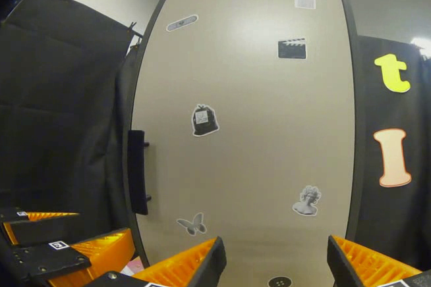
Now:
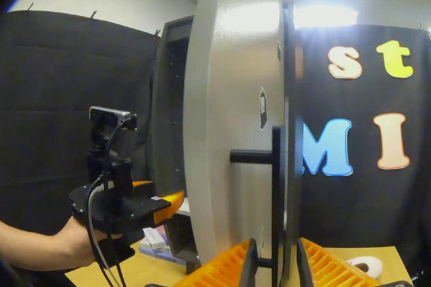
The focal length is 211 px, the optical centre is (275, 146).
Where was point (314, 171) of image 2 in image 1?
hidden
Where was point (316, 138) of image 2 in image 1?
hidden
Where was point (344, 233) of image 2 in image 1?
hidden
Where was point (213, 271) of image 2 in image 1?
on the gripper
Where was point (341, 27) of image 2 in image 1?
hidden
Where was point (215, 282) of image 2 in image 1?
on the gripper
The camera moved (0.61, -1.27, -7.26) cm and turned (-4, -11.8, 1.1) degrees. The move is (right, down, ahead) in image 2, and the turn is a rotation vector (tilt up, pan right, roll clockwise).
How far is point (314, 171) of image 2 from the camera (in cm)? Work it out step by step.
Same point in image 1: hidden, so can't triangulate
Estimated depth: about 94.8 cm
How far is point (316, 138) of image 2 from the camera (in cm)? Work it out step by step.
Same point in image 1: hidden, so can't triangulate
Estimated depth: about 97.1 cm
